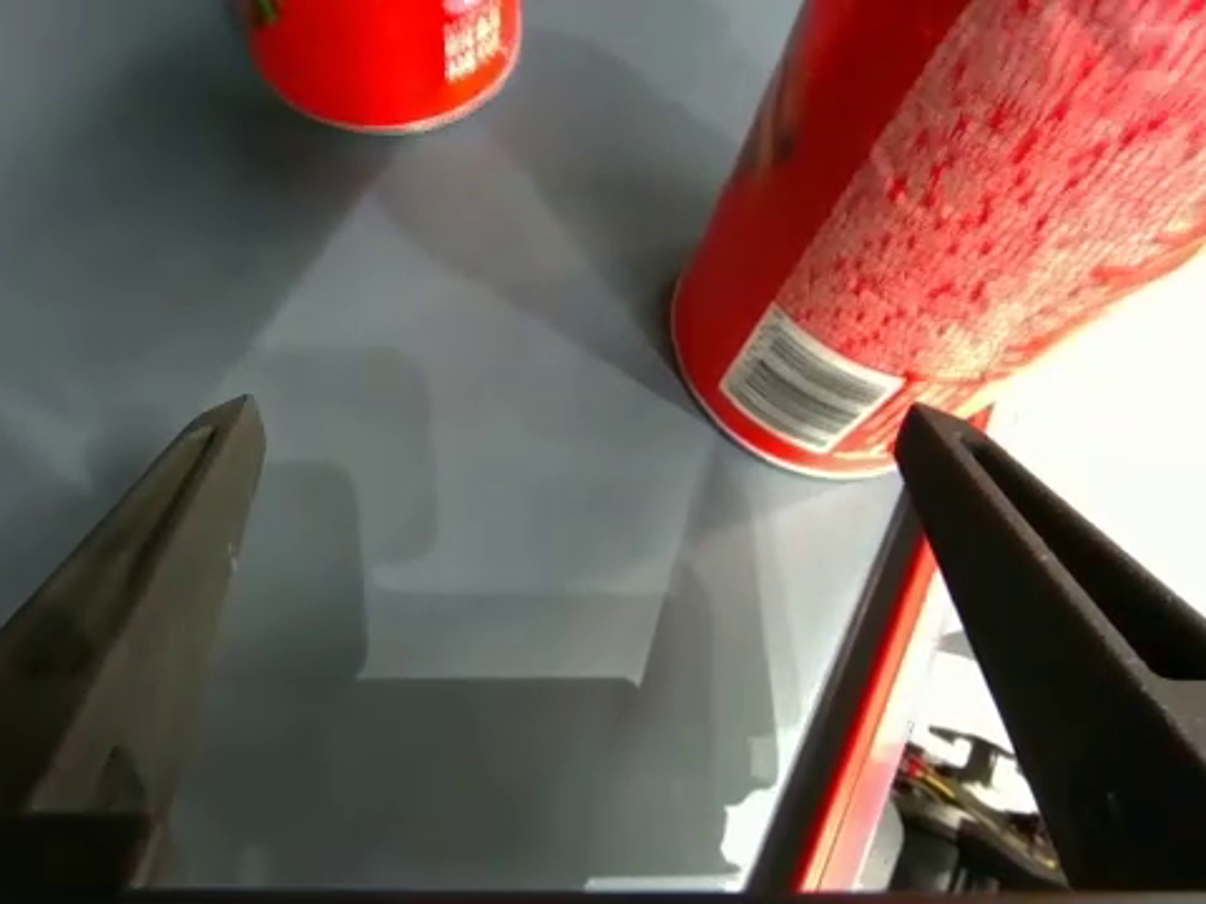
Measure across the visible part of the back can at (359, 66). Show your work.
True size ≈ 6.0 cm
Endpoints: (257, 66), (513, 66)
Apparent size = 513 − 257 = 256 px
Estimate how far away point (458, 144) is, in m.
0.198
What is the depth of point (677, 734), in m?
0.155
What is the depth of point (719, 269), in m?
0.156
